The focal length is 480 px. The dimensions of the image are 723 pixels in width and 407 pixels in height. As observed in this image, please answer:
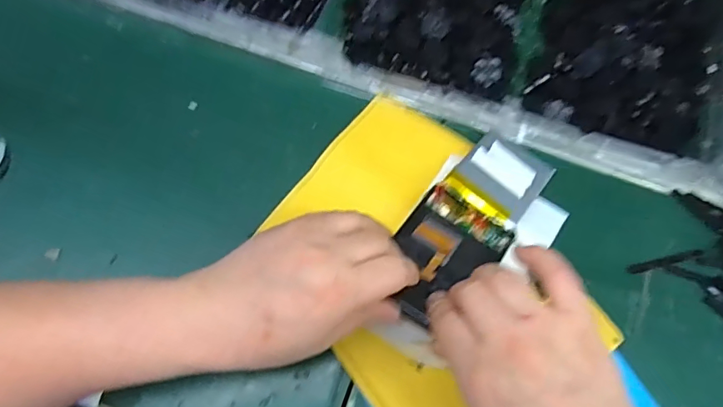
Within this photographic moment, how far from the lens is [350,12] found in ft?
1.307

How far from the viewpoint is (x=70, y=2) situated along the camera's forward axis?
1.409 feet

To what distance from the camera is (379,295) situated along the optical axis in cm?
26.5

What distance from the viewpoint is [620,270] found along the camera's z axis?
366mm

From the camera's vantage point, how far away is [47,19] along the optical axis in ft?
1.398

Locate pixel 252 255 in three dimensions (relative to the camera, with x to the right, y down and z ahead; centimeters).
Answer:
(-6.2, 3.0, 27.1)

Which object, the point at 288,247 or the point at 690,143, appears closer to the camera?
the point at 288,247

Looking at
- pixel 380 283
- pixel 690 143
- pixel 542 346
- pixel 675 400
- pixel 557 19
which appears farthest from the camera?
pixel 557 19

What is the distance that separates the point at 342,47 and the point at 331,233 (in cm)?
20.0

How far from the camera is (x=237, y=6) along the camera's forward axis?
418 mm

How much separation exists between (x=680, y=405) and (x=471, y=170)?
0.706 ft

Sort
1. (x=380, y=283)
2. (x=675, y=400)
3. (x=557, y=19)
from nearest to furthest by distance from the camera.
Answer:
(x=380, y=283) → (x=675, y=400) → (x=557, y=19)

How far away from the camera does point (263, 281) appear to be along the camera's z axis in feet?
0.843

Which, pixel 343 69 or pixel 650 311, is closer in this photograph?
pixel 650 311

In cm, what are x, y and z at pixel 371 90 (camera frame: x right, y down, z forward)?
(0.9, -9.8, 41.2)

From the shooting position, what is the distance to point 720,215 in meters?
0.380

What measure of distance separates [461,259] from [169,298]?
0.195m

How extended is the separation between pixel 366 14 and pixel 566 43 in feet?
0.596

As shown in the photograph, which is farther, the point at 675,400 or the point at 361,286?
the point at 675,400

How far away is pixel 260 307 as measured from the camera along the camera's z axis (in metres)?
0.251

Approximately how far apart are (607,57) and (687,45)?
2.80 inches

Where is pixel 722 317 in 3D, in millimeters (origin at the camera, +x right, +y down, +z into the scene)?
(267, 84, 352)

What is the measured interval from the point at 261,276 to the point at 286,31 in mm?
254
